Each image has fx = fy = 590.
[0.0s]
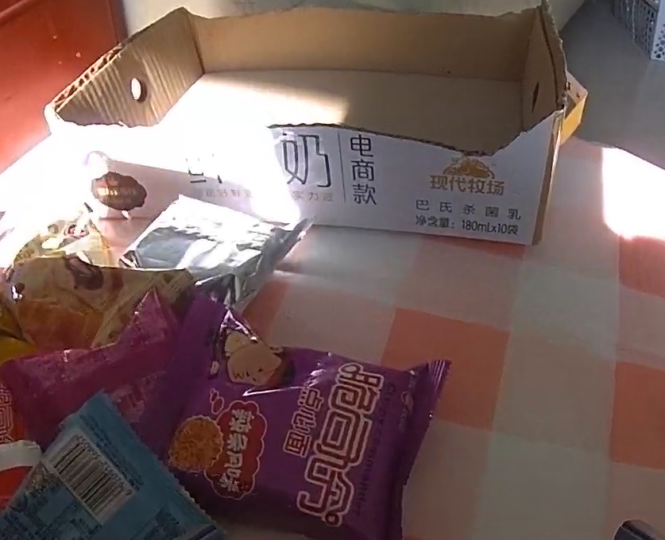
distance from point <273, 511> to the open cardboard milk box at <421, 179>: 0.175 meters
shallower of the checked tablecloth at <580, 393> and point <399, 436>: Point <399, 436>
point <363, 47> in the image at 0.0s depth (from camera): 0.449 meters
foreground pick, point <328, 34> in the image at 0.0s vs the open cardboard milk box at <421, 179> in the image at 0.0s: The open cardboard milk box at <421, 179> in the image at 0.0s
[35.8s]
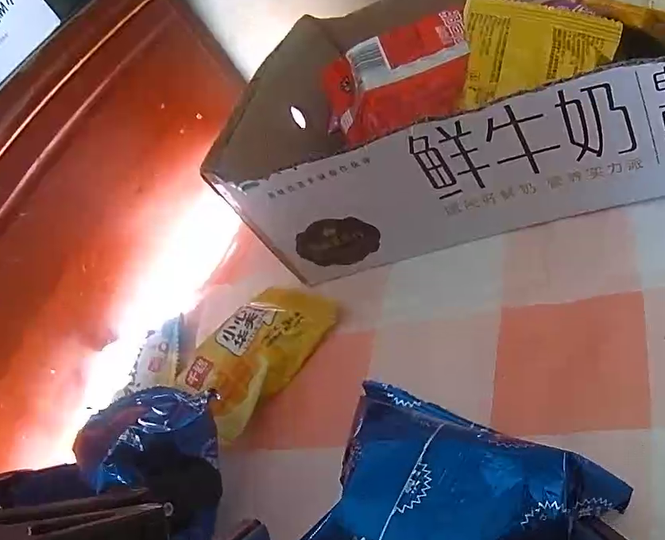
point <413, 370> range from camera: 0.230 meters
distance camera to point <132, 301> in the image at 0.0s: 0.257 meters
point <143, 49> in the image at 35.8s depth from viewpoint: 0.413 meters
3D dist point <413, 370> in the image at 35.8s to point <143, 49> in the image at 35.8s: 0.329 meters
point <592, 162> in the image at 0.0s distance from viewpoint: 0.373 meters
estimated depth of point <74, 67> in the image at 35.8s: 0.351 meters
